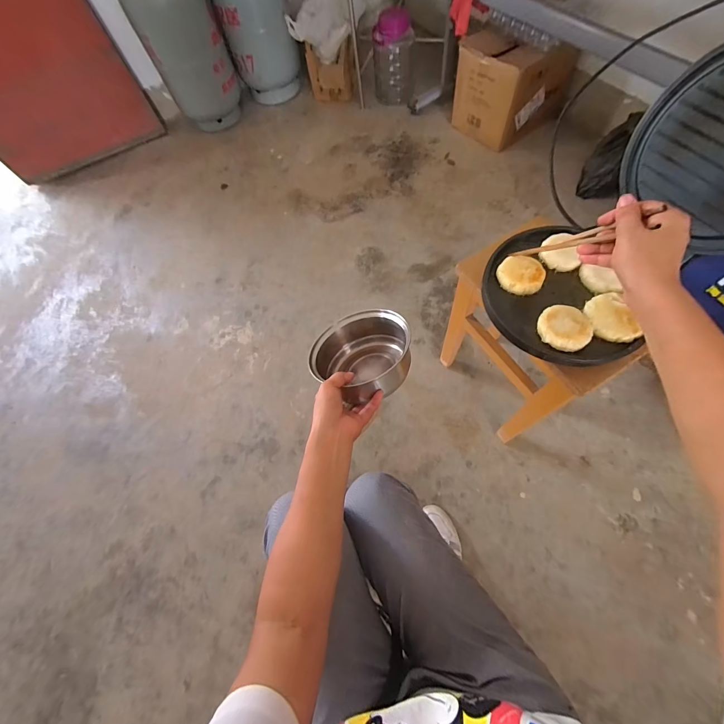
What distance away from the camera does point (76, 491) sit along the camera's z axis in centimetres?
91.4

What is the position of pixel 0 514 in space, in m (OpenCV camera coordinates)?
(-0.981, 0.414, 0.902)

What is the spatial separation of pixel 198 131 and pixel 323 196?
852 mm

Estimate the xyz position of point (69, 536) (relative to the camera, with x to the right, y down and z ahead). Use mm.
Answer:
(-741, 441, 843)

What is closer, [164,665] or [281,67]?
[164,665]

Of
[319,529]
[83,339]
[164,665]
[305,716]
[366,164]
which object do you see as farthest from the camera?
[366,164]

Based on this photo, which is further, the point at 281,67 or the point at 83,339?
the point at 281,67

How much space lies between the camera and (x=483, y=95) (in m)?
1.252

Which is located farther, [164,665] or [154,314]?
[154,314]

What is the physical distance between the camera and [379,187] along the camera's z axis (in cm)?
135.0

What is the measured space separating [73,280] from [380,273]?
3.876ft

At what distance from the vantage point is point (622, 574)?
0.749 metres

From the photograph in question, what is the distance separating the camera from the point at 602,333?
1.585 feet

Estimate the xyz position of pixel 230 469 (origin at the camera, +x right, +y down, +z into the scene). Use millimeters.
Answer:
(-362, 296, 917)

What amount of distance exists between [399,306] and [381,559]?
800 millimetres

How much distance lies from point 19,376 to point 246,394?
770 millimetres

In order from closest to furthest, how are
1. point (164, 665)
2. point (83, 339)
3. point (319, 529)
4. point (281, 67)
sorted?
point (319, 529)
point (164, 665)
point (83, 339)
point (281, 67)

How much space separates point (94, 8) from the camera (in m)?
1.385

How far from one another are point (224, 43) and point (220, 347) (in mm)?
1387

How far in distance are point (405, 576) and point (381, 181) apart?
4.516 feet

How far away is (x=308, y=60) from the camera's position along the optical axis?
1.510 metres

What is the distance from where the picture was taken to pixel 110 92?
5.069ft

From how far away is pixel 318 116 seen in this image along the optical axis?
1.600 m
